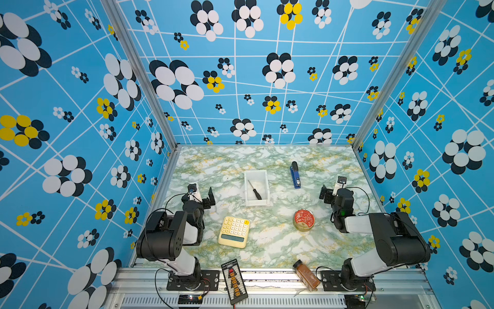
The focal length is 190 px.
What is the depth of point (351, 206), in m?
0.725
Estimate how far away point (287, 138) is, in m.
1.235
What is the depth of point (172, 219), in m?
0.516
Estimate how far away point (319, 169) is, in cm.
110.5
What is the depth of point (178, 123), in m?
1.140
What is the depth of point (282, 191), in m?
1.016
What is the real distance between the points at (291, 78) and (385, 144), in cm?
60.2
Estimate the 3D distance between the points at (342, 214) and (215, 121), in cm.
82.1
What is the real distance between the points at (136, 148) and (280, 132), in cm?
79.5
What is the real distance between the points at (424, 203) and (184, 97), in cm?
120.4
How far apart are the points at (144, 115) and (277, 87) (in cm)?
69.0
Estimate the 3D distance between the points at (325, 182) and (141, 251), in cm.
90.2
